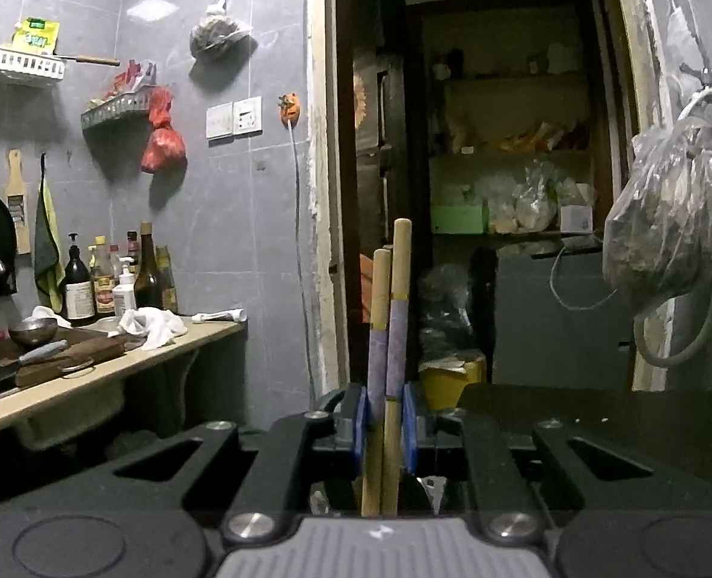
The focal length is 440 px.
For the spot at pixel <503, 271> versus the spot at pixel <286, 177>, the deeper object is the spot at pixel <503, 271>.
From the viewpoint of this photo, the spot at pixel <141, 97> is 107.7 cm away.
The z-distance from the camera to the spot at pixel <646, 178> is 50.4 cm.
